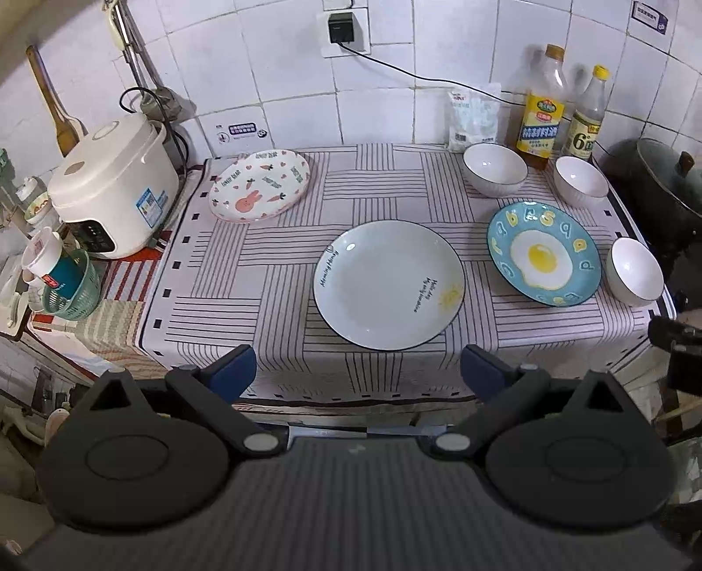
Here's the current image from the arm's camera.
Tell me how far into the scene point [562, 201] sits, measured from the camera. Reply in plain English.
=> 533 mm or so.
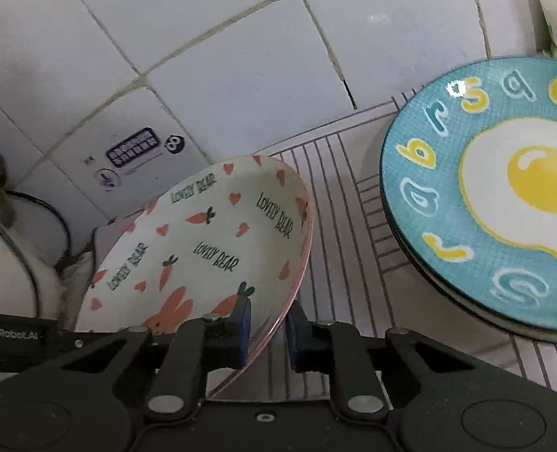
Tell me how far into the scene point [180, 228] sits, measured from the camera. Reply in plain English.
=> 237 mm or so.
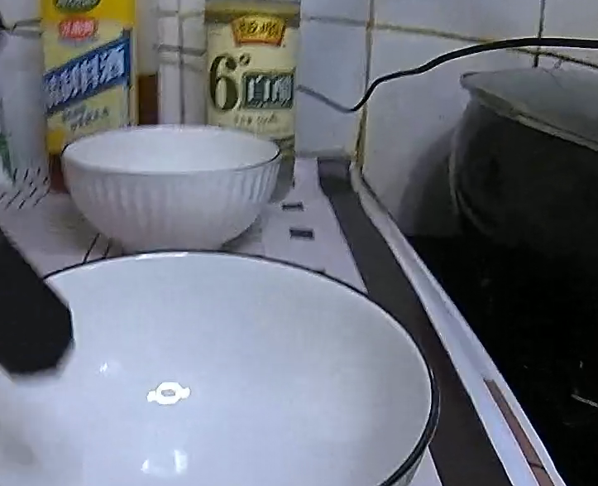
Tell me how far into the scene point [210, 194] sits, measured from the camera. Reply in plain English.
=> 302 mm or so.
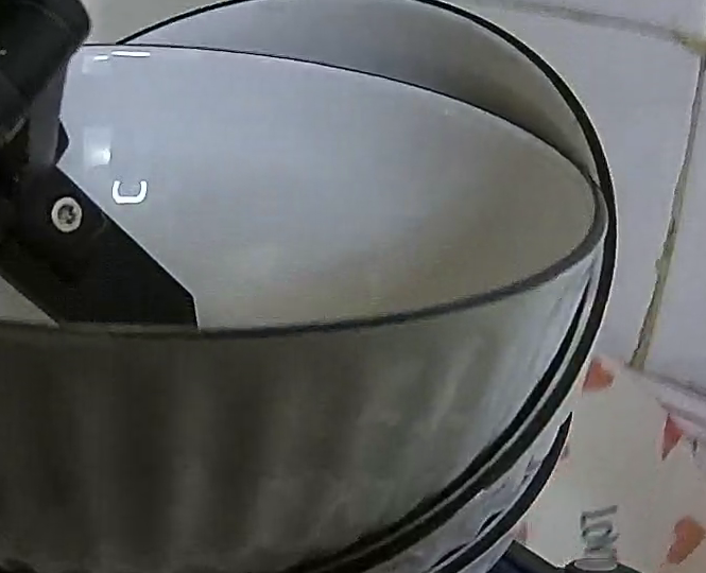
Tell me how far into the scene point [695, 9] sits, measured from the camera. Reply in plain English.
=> 251 mm or so.
